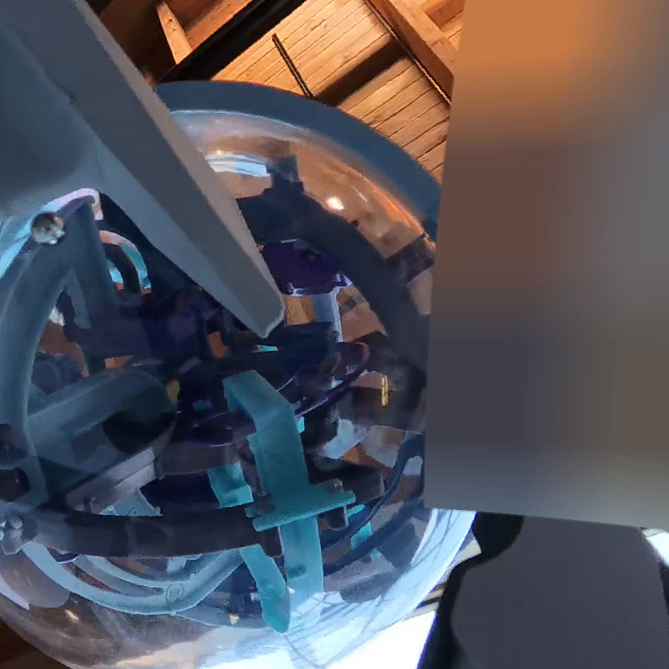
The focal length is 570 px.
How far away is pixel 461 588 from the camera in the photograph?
77mm

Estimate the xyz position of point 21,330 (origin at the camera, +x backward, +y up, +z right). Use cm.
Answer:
(-10.4, 0.1, -6.2)

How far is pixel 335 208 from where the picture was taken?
0.422ft

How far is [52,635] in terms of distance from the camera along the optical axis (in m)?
0.11

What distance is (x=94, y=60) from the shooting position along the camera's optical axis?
8.6cm

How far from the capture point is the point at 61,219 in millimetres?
107

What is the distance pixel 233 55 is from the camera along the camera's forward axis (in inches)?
151.02

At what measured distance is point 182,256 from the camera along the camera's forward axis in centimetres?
9.2

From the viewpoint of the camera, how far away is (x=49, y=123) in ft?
0.28

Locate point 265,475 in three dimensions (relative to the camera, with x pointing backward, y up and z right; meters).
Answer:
(-0.101, -0.026, -0.013)

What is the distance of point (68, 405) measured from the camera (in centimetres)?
10.0

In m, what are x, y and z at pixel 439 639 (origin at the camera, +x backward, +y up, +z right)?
(-0.072, -0.039, 0.013)
